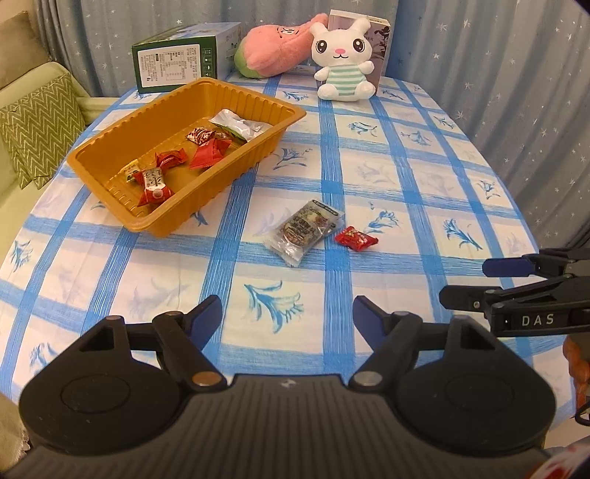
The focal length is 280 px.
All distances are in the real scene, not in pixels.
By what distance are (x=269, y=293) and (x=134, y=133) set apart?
0.31 meters

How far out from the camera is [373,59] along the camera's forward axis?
19.88 inches

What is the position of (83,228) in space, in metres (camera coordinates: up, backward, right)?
(0.006, -0.282, -0.263)

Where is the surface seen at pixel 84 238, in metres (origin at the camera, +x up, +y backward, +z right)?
(-0.007, -0.273, -0.252)

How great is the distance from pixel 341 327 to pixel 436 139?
1.409 feet

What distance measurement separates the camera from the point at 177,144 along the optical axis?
0.39 metres

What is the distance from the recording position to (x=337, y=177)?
369mm

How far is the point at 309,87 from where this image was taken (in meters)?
0.56

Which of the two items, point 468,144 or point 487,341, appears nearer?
point 487,341

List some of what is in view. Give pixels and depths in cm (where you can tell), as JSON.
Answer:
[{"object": "clear snack packet", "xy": [304, 230]}, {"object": "table", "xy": [424, 192], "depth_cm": 36.5}]

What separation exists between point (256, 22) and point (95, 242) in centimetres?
79.8

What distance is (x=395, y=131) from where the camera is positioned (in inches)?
18.16

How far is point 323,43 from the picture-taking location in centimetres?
44.9

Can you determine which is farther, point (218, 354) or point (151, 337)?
point (218, 354)

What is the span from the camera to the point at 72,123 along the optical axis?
2.784 ft

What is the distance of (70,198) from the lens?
0.31 meters

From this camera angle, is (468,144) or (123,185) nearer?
(123,185)

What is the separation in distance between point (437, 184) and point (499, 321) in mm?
310
